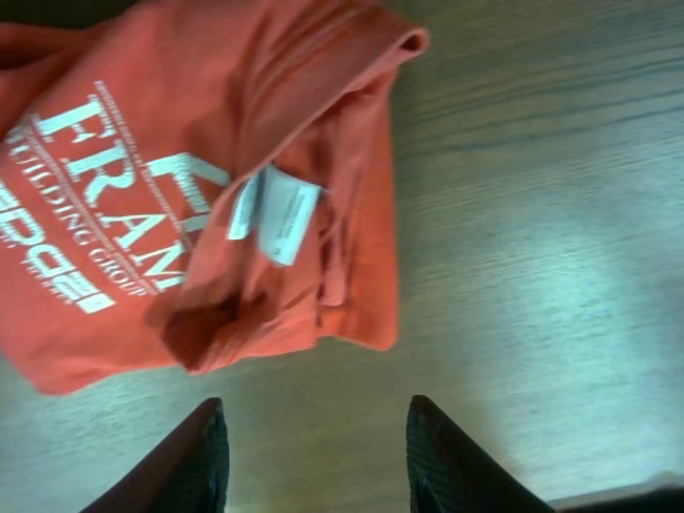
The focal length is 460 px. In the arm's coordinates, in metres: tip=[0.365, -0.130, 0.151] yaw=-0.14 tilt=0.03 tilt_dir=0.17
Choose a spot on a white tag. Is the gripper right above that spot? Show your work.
White tag: at (288, 194)
Where the gripper would land: (312, 223)
Error right in the picture ≈ -0.009 m
Error up in the picture ≈ 0.017 m
Picture right, in the arm's axes = (cos(yaw), sin(yaw)) = (cos(-0.14), sin(-0.14)) = (0.990, -0.140)
Picture up, in the arm's axes = (-sin(yaw), cos(yaw)) = (0.140, 0.990)
Move = error right × picture right + error up × picture up = -0.009 × (0.990, -0.140) + 0.017 × (0.140, 0.990) = (-0.007, 0.018) m
Target = tip + move = (0.365, -0.130) + (-0.007, 0.018) = (0.358, -0.112) m
Length of the move = √((-0.007)² + 0.018²) = 0.019 m
Lined up (within 0.02 m)? 0.019 < 0.02, so yes
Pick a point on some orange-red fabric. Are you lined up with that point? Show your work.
Orange-red fabric: at (70, 144)
Where the gripper would land: (312, 223)
Error right in the picture ≈ -0.091 m
Error up in the picture ≈ 0.035 m
Picture right, in the arm's axes = (cos(yaw), sin(yaw)) = (cos(-0.14), sin(-0.14)) = (0.990, -0.140)
Picture up, in the arm's axes = (-sin(yaw), cos(yaw)) = (0.140, 0.990)
Move = error right × picture right + error up × picture up = -0.091 × (0.990, -0.140) + 0.035 × (0.140, 0.990) = (-0.085, 0.047) m
Target = tip + move = (0.365, -0.130) + (-0.085, 0.047) = (0.280, -0.083) m
Length of the move = √((-0.085)² + 0.047²) = 0.097 m
Lined up (within 0.02 m)? 0.097 ≥ 0.02, so no
